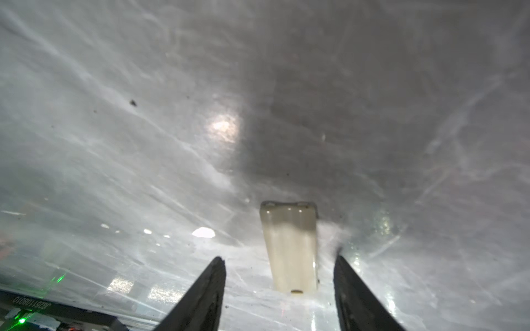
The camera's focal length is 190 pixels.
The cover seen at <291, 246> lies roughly 0.016 m from the fingertips.
